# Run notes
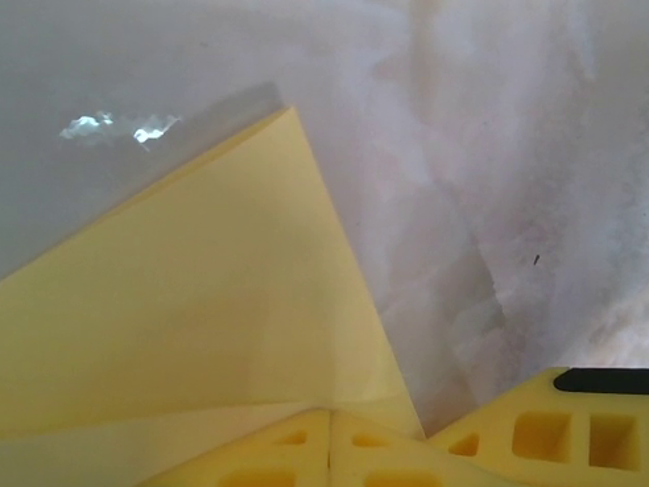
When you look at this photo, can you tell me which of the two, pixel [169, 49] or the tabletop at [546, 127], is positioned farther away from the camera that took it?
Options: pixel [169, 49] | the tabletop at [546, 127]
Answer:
the tabletop at [546, 127]
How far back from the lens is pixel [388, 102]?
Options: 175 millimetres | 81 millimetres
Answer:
81 millimetres
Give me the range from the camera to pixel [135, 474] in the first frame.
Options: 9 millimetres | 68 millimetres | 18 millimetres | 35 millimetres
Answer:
68 millimetres
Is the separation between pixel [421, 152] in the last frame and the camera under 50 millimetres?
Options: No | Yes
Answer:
No
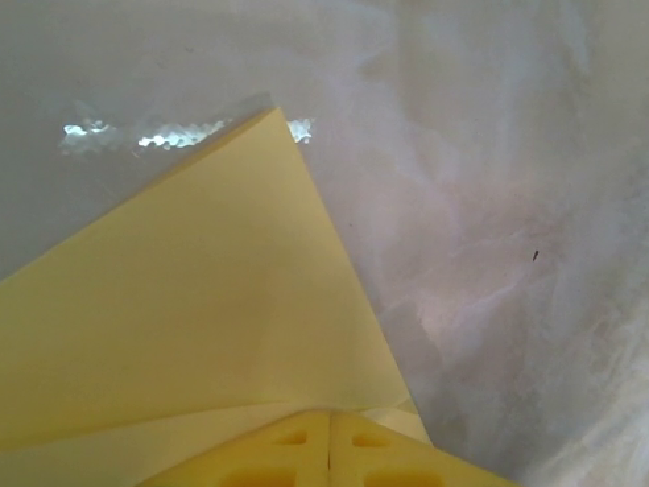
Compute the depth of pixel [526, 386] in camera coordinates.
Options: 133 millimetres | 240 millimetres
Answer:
133 millimetres
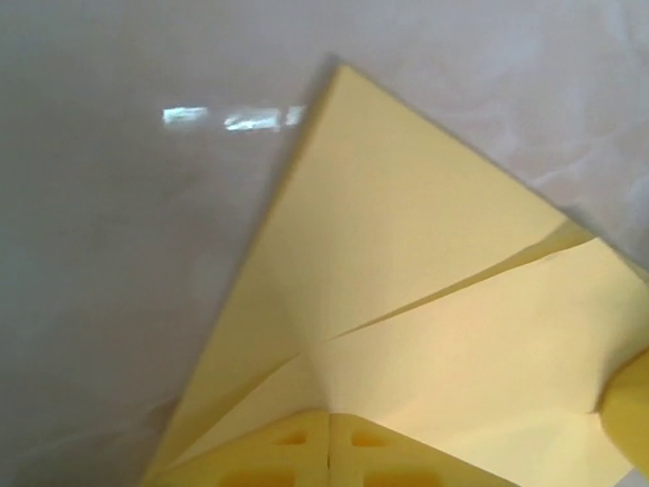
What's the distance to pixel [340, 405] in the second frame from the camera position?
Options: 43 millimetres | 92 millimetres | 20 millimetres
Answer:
92 millimetres
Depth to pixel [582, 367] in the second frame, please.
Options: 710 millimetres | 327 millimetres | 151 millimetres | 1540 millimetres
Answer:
151 millimetres
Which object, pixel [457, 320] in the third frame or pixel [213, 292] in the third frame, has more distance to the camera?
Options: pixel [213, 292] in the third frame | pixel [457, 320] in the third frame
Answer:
pixel [457, 320] in the third frame
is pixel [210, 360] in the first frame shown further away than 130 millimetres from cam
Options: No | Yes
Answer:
No
